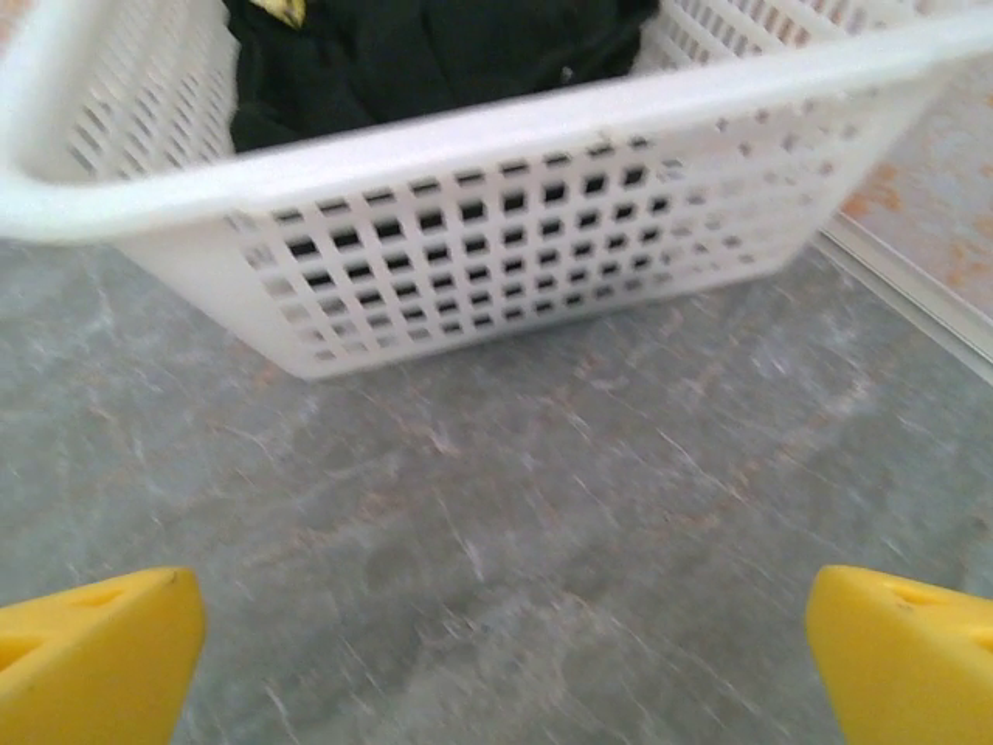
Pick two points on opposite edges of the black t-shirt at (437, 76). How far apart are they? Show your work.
Actual size ≈ 16.8 cm
Edges: (236, 76), (619, 76)
Size in pixels = 619 − 236 = 383 px
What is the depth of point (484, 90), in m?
0.231
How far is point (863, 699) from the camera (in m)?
0.081
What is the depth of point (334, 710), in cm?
15.4
